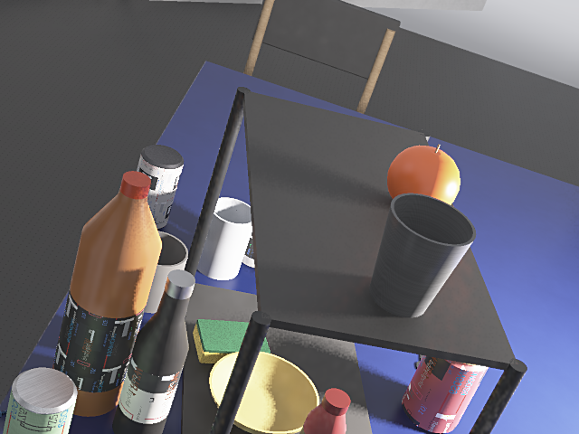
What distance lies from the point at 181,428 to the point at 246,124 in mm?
377

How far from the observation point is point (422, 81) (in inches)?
191.98

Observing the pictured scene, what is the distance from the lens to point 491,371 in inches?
55.87

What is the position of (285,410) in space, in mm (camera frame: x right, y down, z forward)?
(-5, 249, 1195)

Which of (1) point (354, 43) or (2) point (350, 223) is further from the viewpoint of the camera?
(1) point (354, 43)

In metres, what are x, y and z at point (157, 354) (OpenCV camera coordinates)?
(-0.144, 0.151, 1.017)

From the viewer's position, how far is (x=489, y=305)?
0.948 meters

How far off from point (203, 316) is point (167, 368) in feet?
0.927

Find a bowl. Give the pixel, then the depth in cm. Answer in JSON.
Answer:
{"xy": [268, 394], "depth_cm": 121.0}

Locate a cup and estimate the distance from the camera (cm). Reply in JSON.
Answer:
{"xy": [416, 256], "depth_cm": 83.9}

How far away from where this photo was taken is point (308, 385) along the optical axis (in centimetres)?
120.8

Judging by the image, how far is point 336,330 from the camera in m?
0.838

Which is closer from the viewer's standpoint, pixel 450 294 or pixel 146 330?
pixel 450 294

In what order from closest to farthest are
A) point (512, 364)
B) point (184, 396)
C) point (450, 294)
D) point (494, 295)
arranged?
1. point (512, 364)
2. point (450, 294)
3. point (184, 396)
4. point (494, 295)

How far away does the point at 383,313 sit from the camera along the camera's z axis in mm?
881

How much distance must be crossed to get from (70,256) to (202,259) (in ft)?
4.926

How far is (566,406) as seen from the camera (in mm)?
1401

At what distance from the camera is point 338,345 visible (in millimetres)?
1345

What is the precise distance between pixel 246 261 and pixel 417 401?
0.364 meters
